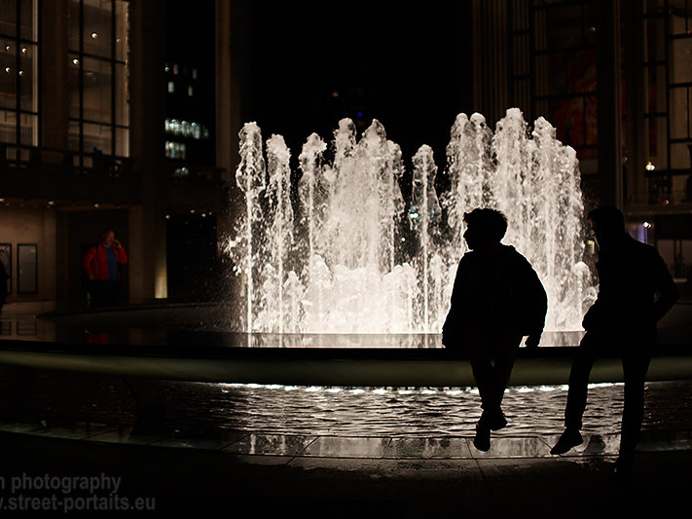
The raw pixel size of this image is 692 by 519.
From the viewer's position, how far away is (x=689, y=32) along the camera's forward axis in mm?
50351

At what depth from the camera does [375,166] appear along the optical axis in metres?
19.6

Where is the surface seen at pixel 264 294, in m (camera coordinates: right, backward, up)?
(-2.12, -20.93, -0.91)

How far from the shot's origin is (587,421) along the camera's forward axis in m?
6.53

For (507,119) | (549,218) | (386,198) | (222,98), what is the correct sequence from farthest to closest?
(507,119) > (222,98) > (549,218) > (386,198)

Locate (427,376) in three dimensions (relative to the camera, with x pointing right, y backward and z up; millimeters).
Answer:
(631, -6228, -902)

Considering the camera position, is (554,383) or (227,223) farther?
(227,223)

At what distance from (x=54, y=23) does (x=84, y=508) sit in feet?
93.5

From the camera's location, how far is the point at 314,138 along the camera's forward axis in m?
20.0

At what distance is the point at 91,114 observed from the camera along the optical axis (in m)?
30.8

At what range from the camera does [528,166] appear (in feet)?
76.4

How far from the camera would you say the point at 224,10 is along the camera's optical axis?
104 feet

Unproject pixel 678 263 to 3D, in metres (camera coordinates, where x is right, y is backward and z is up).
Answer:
(19.96, -48.41, -0.23)

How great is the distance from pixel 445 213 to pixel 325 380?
55.5 m

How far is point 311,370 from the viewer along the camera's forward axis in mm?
6300

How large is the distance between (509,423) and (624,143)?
47.6 metres

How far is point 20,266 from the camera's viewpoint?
28.6 m

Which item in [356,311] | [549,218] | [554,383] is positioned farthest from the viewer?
[549,218]

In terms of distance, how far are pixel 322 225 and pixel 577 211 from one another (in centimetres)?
1812

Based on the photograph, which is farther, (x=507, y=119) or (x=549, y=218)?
(x=507, y=119)

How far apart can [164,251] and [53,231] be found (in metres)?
4.65

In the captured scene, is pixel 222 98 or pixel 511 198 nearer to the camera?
pixel 511 198

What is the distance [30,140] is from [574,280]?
65.8ft
